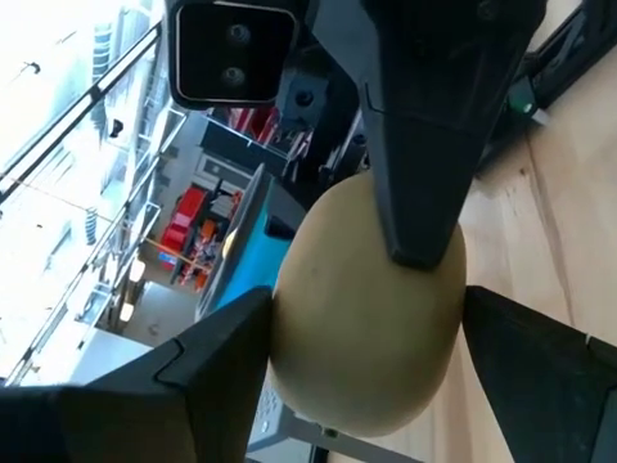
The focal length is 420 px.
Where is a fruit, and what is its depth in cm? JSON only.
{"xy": [360, 309], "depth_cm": 9.2}
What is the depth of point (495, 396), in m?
0.090
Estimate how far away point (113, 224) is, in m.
5.333
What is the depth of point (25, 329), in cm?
465.3
